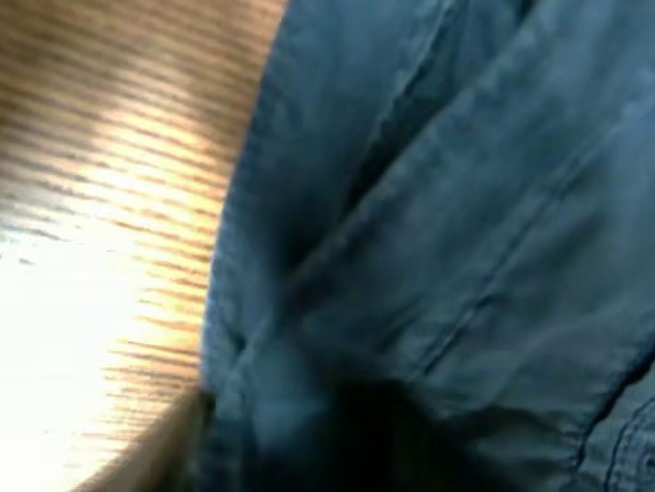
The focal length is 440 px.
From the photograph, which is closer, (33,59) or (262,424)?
(33,59)

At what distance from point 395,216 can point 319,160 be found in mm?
19

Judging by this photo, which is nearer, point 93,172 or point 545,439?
point 93,172

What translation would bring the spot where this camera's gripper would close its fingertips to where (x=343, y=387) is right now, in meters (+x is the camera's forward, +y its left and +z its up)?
(0.002, -0.009, 0.003)

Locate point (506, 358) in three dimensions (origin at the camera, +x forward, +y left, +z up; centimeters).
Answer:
(10.5, -4.2, -2.6)

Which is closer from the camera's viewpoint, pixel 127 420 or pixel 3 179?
pixel 3 179

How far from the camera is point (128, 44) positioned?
2.75 inches

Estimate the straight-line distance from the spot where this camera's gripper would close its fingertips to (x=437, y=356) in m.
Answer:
0.032

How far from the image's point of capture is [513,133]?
9.0 cm

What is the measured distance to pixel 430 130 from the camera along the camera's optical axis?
86 mm

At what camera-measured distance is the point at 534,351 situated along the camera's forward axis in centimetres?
10.7

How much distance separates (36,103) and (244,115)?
1.33 inches

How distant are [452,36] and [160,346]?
82mm

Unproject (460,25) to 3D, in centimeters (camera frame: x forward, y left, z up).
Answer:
(8.1, -2.4, 4.0)

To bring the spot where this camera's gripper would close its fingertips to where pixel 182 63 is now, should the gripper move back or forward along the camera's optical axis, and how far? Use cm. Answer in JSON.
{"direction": "back", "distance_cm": 2.2}

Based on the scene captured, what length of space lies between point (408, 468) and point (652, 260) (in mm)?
83

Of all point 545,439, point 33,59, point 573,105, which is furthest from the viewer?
point 545,439

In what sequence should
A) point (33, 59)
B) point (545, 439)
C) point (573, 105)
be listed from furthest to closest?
point (545, 439)
point (573, 105)
point (33, 59)

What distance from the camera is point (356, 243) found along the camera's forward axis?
8.9cm

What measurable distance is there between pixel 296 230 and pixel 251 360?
2.8cm

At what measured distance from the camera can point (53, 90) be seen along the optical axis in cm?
6.9

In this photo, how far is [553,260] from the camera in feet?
0.334

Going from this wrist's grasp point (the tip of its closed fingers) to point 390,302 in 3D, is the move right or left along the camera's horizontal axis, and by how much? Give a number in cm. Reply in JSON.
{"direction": "right", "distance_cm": 1.9}

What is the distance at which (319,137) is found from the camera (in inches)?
3.21

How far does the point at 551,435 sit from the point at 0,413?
4.97 inches

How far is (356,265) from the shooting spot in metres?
0.090

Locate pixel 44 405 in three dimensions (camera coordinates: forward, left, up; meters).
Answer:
(0.086, 0.058, -0.032)
